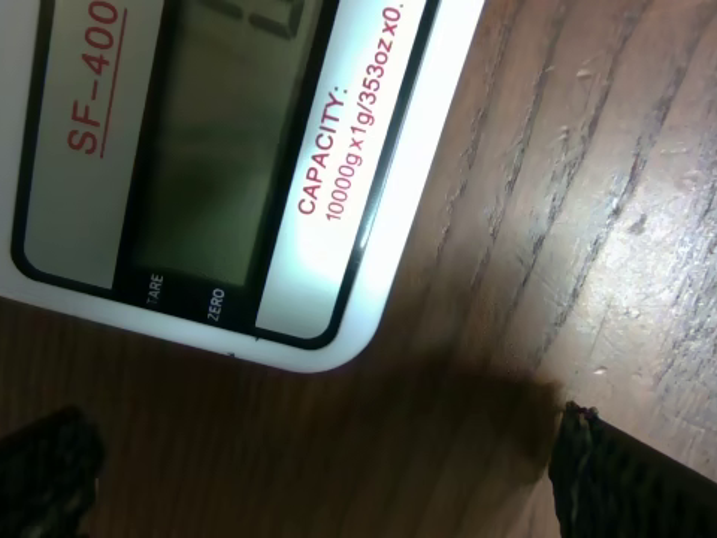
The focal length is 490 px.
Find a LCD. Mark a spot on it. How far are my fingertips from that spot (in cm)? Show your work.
Where the fingertips would meet: at (325, 441), depth ≈ 9.5 cm
LCD: at (242, 38), depth ≈ 7.2 cm
Forward = object depth − fingertip depth = 7.2 − 9.5 = -2.3 cm
Right of the fingertips ≈ -1.2 cm
Down from the fingertips ≈ -6.8 cm
Total distance = √(forward² + right² + down²) = √((-2.3)² + (-1.2)² + (-6.8)²) = 7.3 cm
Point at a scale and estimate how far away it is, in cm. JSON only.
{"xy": [139, 162], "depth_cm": 7.6}
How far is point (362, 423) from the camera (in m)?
0.104
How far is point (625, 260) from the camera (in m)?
0.092
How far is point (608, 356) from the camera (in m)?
0.096
